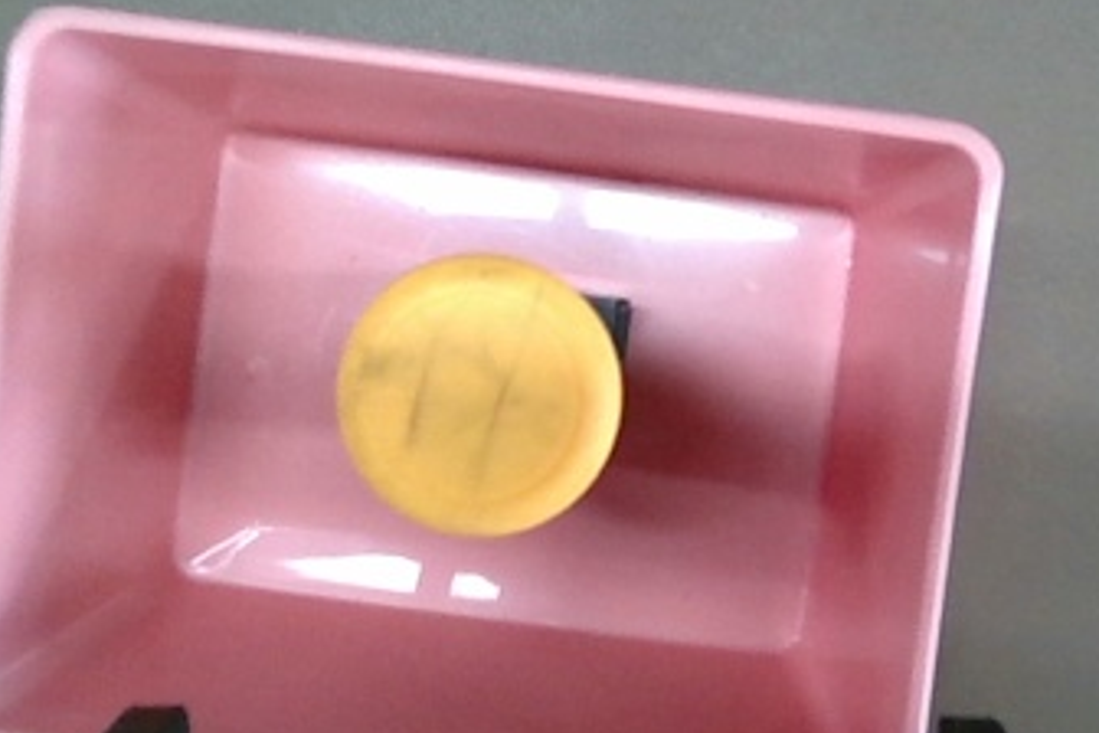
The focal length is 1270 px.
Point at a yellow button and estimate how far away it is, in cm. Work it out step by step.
Position in the image: (475, 391)
Edge pixels: (338, 397), (623, 397)
Size in pixels = 623 - 338 = 285 px
Real size: about 3.8 cm
Depth = focal length * real size / size in pixels = 1270 * 3.8 / 285 = 16.9 cm
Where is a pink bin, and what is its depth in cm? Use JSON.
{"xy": [910, 482], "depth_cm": 19.6}
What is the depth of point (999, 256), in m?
0.252
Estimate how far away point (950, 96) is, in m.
0.251
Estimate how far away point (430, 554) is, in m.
0.251
